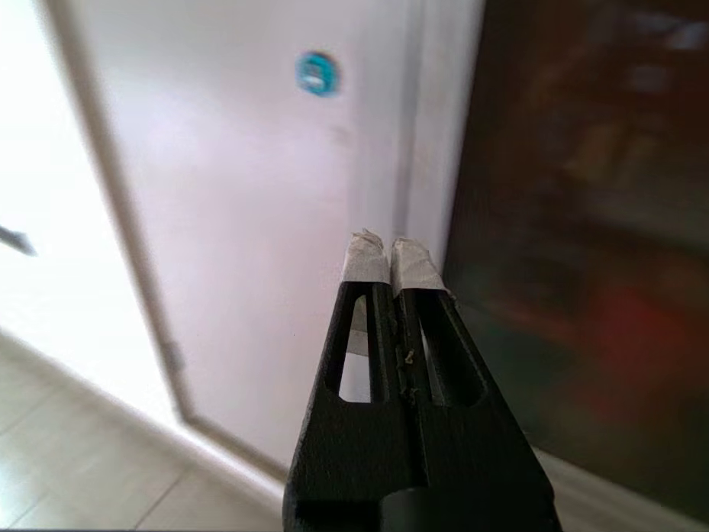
Distance of point (82, 25) from the lens?

The camera is 76.1 cm from point (82, 25).

Which is nearest the camera out of point (54, 285) and point (120, 110)?

Point (120, 110), it seems.

Depth of point (80, 108) from the viewer?

84.2 cm, roughly.

Say which is more distant from the camera: point (297, 189) or point (100, 223).

point (100, 223)

How far back from the lens is point (239, 504)?

The depth is 137.4 cm.

What's the distance between point (239, 504) and point (54, 285)?

approx 78.5 cm

Please compute the straight-line distance between point (120, 110) and point (100, 223).

roughly 28.0 cm

